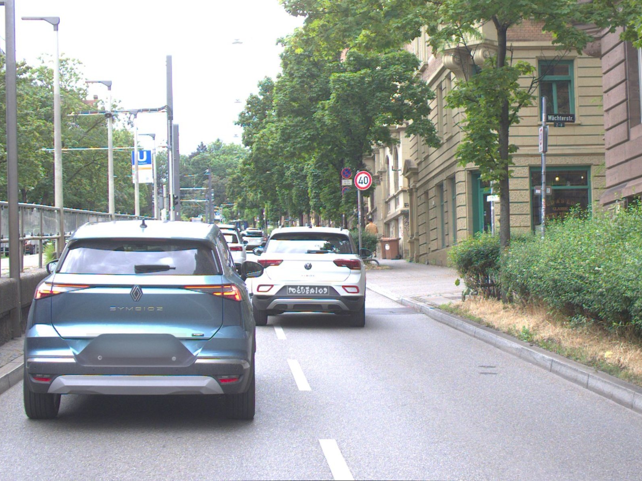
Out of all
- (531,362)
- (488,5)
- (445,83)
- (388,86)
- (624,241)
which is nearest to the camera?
(624,241)

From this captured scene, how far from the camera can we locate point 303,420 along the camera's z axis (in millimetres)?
10989

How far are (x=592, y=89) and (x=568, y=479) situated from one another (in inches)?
1410

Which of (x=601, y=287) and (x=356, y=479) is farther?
(x=601, y=287)

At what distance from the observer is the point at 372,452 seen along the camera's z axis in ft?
30.9

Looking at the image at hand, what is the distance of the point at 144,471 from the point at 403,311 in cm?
1699

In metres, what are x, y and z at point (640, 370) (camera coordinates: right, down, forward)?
(3.05, 1.23, 13.10)

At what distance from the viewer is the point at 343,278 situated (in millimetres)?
20348

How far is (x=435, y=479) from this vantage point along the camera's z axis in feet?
27.9

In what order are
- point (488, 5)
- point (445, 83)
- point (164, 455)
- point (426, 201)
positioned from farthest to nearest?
point (426, 201) > point (445, 83) > point (488, 5) > point (164, 455)

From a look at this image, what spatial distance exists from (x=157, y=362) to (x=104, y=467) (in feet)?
3.50

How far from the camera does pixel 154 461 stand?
29.7ft

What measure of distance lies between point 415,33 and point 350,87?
23340 mm

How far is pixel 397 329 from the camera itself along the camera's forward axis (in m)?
21.2

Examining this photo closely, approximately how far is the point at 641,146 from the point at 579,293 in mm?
9767

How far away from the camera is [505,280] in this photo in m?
20.0

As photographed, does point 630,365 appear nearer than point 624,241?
Yes

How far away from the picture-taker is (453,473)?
8687mm

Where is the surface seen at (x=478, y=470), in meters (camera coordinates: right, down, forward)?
(1.02, 1.48, 8.93)

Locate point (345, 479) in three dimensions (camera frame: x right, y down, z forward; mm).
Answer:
(153, 1467, 8483)

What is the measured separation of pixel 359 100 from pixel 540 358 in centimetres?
2762

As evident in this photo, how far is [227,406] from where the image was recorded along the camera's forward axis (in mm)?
9636
